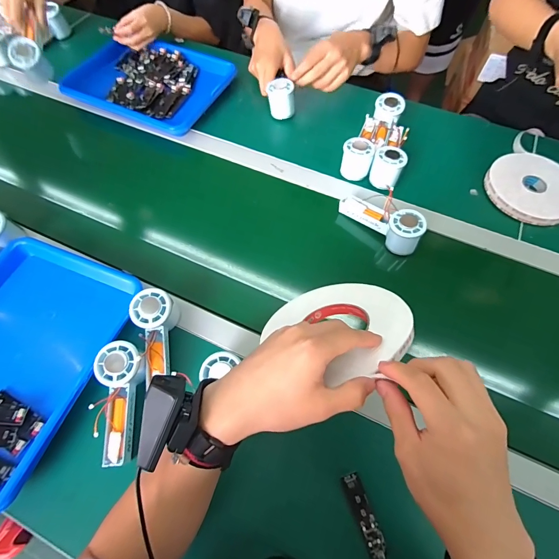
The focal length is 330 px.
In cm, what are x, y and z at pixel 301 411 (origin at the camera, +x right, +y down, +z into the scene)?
(1.8, 10.6, 26.9)

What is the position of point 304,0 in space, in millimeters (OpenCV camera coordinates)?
(64, -704, 842)

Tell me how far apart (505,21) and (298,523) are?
3.184ft

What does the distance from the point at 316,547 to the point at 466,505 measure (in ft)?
0.867

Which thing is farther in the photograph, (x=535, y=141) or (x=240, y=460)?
(x=535, y=141)

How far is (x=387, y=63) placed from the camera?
791mm

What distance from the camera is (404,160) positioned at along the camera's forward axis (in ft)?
1.975

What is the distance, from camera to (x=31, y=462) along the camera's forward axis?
0.407 meters

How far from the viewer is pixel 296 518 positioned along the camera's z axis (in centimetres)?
41.8

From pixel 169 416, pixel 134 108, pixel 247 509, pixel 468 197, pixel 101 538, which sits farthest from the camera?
pixel 134 108

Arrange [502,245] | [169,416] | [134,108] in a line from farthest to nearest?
[134,108]
[502,245]
[169,416]

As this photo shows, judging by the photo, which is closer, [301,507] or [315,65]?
[301,507]

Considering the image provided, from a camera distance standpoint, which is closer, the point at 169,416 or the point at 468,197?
the point at 169,416

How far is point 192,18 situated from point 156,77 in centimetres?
24.0

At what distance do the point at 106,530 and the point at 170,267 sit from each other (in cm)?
114.9

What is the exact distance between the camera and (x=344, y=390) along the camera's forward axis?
0.273 meters

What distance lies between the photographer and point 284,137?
30.73 inches

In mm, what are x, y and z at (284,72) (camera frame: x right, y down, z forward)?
(11, -458, 738)

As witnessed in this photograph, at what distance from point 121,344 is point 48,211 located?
48.43 inches

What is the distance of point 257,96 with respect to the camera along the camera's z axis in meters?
0.759

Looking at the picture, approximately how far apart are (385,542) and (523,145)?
76.2 cm

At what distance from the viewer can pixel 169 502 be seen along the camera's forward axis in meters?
0.301

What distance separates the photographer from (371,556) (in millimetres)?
394
